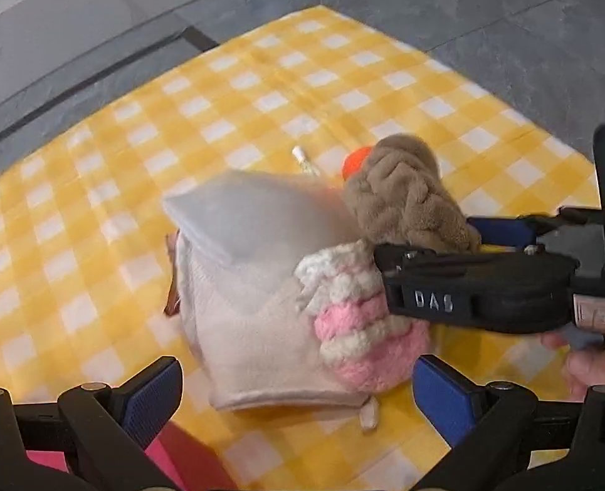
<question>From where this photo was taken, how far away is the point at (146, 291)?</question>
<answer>13.5 inches</answer>
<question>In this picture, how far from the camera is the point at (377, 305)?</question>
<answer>10.4 inches</answer>
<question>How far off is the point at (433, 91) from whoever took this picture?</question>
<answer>17.6 inches</answer>
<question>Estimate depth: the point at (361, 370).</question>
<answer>9.9 inches</answer>
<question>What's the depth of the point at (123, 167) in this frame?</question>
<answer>16.9 inches</answer>
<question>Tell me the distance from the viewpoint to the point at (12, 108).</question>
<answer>51.6 inches</answer>
